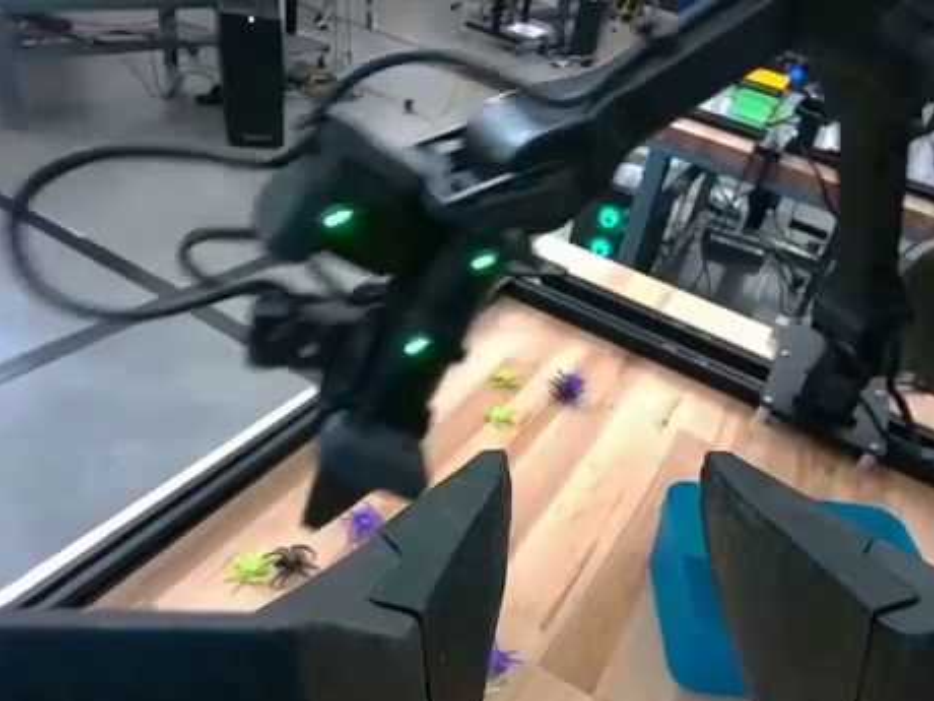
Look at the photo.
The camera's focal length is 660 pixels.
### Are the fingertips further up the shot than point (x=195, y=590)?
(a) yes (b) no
(a)

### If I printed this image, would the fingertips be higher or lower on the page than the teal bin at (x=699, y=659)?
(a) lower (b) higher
(b)

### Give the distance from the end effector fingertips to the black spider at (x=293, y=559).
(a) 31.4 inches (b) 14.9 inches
(b)

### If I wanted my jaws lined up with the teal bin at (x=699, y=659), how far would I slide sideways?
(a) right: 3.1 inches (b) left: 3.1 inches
(a)

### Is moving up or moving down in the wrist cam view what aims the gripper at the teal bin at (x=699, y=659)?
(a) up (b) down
(b)

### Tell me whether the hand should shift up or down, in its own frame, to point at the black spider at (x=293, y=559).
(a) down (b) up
(a)

